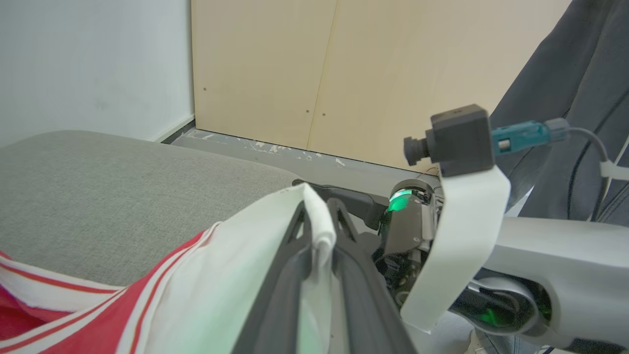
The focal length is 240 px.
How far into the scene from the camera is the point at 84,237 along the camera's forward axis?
22.0 cm

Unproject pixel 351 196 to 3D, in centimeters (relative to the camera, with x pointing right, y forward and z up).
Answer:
(2.9, 18.9, -0.6)

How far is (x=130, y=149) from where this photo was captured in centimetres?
37.9

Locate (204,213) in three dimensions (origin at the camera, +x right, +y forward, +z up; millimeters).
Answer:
(-134, 292, -30)

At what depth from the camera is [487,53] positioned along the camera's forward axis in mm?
1020

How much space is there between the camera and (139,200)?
281 mm

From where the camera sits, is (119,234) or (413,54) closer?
(119,234)

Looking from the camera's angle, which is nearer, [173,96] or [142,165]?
[142,165]

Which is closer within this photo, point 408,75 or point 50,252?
point 50,252

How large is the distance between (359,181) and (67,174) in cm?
100.1

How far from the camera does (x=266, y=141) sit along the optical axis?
123.2 centimetres

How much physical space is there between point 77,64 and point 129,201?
56.1 cm

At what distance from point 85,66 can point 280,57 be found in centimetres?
67.5

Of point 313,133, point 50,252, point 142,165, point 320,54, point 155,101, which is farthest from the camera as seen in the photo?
point 313,133

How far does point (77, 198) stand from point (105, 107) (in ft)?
1.893

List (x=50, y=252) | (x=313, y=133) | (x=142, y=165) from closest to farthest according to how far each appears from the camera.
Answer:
(x=50, y=252) < (x=142, y=165) < (x=313, y=133)

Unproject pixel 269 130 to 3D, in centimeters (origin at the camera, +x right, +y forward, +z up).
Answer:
(-22.1, 119.7, 29.0)

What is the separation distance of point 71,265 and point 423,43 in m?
1.263

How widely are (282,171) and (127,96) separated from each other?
2.157 feet

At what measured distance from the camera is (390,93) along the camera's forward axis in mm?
1118

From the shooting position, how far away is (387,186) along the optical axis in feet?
3.846

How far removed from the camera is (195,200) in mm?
307

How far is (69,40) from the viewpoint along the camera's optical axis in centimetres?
51.9
